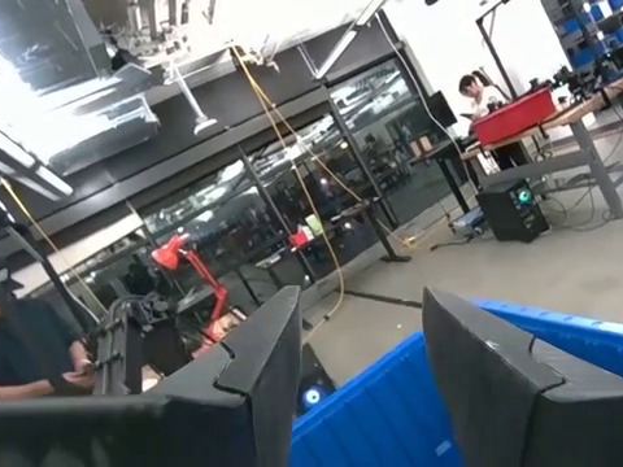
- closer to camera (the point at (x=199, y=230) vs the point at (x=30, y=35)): The point at (x=30, y=35).
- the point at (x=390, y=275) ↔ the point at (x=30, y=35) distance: 3.60 m.
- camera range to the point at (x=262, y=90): 5.15 m.
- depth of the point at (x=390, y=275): 4.57 m.
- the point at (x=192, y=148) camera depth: 5.05 m.
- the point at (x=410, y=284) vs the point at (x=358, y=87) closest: The point at (x=410, y=284).
